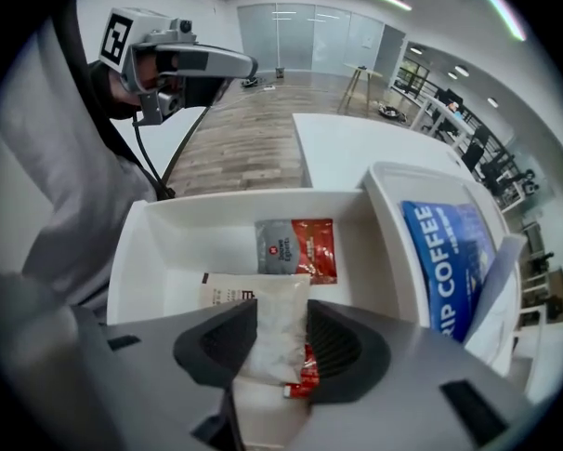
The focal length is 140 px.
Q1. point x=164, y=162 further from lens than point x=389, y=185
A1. yep

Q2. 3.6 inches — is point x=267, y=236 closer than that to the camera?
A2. nope

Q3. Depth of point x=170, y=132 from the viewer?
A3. approximately 46.5 inches

